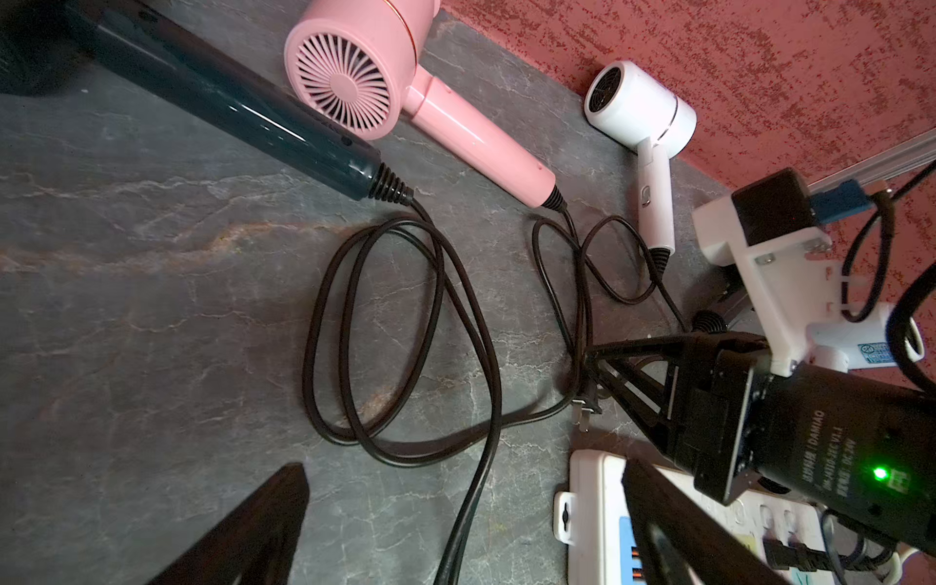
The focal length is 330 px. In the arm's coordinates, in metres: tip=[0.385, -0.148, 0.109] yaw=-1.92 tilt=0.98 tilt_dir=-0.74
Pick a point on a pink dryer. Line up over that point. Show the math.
Pink dryer: pixel (355, 75)
Spot straight below the gripper: (376, 461)
Gap right in the picture ≈ -0.045 m
Gap up in the picture ≈ 0.186 m
Picture right, in the arm's axes = (cos(yaw), sin(yaw)) = (cos(-1.92), sin(-1.92)) = (-0.342, -0.940)
Picture up, in the arm's axes = (-sin(yaw), cos(yaw)) = (0.940, -0.342)
Move = gap right × picture right + gap up × picture up = -0.045 × (-0.342, -0.940) + 0.186 × (0.940, -0.342) = (0.190, -0.021) m
Goal = tip + move = (0.385, -0.148) + (0.190, -0.021) = (0.575, -0.169) m
Length of the move = √(0.190² + (-0.021)²) = 0.191 m
Lined up already (within 0.02 m)? 0.191 ≥ 0.02, so no
